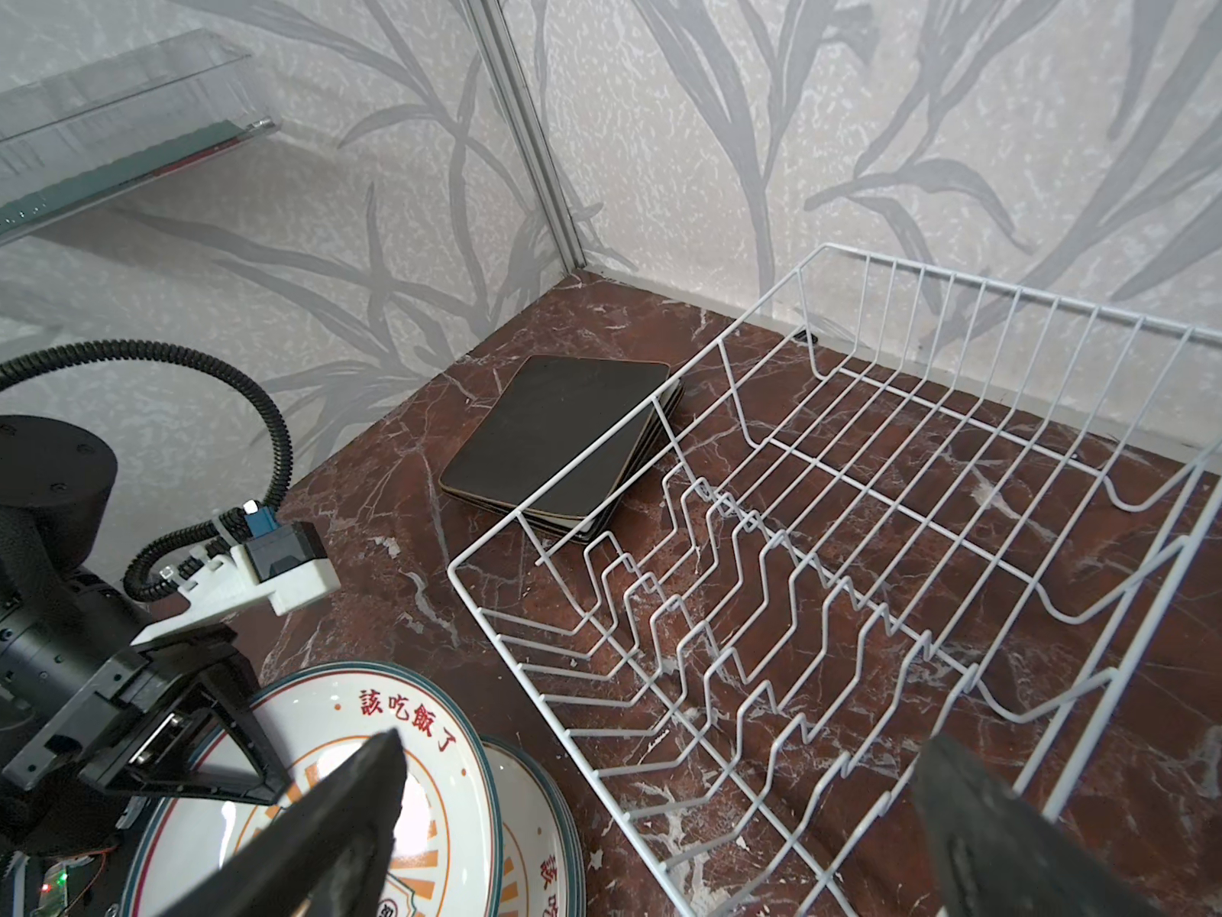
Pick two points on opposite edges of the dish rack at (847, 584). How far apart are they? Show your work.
Actual span ≈ 54.0 cm
Edge pixels: (611, 812), (1183, 322)
Apparent span = √((1183 - 611)² + (812 - 322)²) = 753 px
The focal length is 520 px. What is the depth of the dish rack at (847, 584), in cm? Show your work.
Distance from the camera = focal length · actual span / apparent span = 520 · 54.0 / 753 = 37.3 cm
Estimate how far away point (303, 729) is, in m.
0.31
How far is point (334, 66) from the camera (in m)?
0.60
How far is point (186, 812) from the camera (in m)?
0.29
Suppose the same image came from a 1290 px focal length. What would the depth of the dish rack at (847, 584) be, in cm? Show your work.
Distance from the camera = focal length · actual span / apparent span = 1290 · 54.0 / 753 = 92.5 cm
